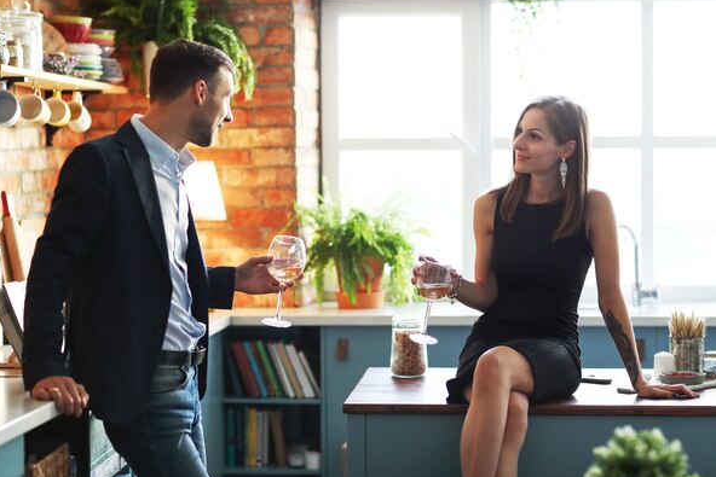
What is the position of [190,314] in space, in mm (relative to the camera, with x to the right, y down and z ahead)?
(-397, 181, 2682)

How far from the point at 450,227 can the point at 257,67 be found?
43.1 inches

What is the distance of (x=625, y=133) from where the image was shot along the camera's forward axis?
4.89m

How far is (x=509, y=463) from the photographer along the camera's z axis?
282cm

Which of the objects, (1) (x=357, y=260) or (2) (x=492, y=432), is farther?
(1) (x=357, y=260)

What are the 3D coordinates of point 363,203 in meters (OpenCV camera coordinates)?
(0.02, -0.15, 4.91)

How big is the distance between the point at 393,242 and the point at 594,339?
2.85 feet

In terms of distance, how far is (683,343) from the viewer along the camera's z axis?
3149 millimetres

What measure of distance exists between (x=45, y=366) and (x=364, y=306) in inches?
90.0

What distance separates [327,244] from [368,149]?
2.07 feet

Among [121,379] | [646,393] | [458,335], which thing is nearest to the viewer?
[121,379]

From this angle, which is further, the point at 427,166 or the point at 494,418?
the point at 427,166

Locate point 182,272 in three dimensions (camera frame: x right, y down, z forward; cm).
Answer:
(-41, 8, 263)

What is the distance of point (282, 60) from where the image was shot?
461 cm

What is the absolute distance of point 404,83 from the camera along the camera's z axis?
4947mm

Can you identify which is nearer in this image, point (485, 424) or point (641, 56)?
point (485, 424)

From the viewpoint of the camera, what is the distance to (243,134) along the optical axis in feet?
15.2

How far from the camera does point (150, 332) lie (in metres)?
2.46

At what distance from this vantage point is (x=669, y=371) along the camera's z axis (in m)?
3.19

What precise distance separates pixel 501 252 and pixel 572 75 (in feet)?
5.89

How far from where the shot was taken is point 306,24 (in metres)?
4.75

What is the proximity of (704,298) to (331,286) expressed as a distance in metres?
1.61

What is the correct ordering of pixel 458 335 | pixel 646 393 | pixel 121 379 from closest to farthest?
pixel 121 379, pixel 646 393, pixel 458 335
